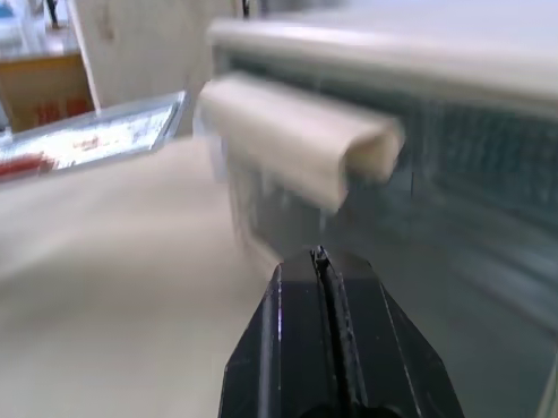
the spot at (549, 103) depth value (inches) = 5.3
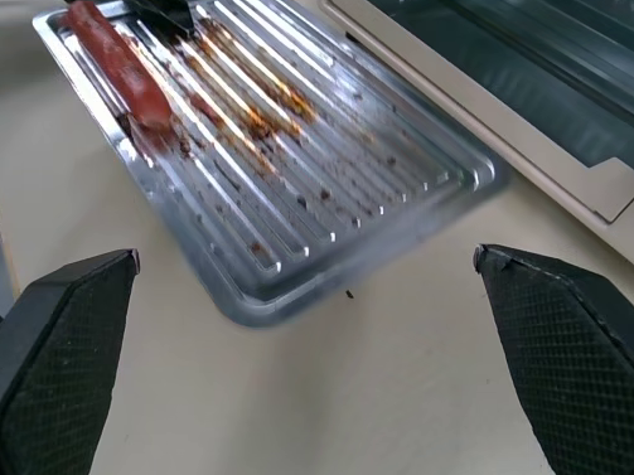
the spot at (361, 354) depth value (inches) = 9.3
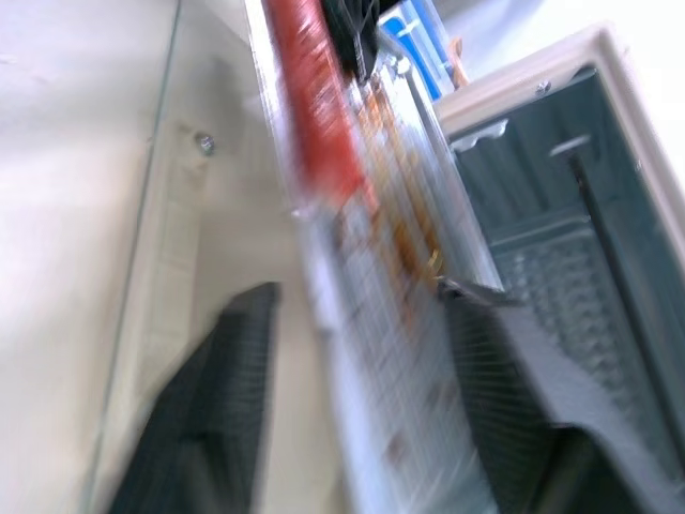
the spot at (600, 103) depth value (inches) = 10.1
